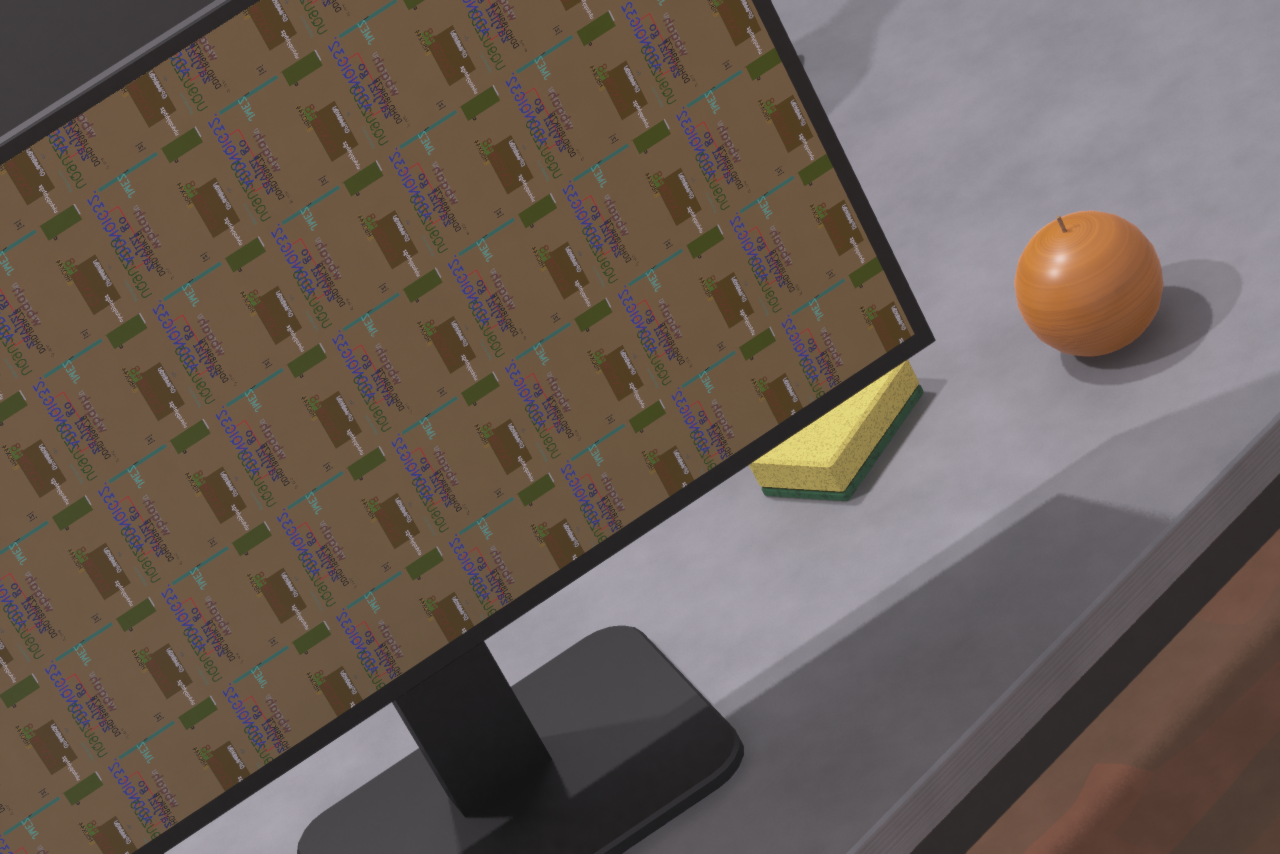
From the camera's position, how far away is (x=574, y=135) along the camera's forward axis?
93.92 inches

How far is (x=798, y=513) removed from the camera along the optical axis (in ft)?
8.647

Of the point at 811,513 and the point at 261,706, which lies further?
the point at 811,513

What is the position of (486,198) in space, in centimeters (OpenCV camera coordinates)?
(-7.5, -11.2, 237.9)

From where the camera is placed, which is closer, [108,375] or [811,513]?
[108,375]

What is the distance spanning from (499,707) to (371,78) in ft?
1.206

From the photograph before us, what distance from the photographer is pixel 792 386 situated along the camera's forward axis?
8.188 feet

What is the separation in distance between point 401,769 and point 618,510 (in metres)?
0.210

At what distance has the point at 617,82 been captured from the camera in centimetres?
238.4

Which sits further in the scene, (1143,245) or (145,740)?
(1143,245)

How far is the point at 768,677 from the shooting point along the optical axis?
253.3 centimetres

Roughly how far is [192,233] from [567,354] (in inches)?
8.57

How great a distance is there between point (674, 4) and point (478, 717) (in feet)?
1.293

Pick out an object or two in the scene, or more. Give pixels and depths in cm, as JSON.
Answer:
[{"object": "sponge", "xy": [840, 442], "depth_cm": 262.1}]

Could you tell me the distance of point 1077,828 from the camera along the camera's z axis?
12.228 ft

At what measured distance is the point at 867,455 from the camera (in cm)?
263.5

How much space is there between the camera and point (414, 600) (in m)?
2.454

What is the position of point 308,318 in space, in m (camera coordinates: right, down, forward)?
(-0.162, -0.053, 2.365)
